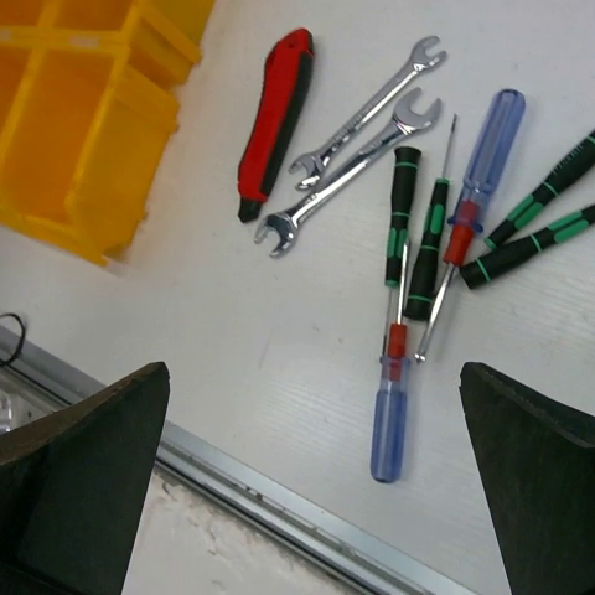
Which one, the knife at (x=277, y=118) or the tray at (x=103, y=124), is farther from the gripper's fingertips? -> The tray.
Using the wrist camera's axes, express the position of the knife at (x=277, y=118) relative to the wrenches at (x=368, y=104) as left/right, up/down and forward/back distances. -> Left by 7.1 centimeters, down by 0.5 centimeters, forward by 1.4 centimeters.
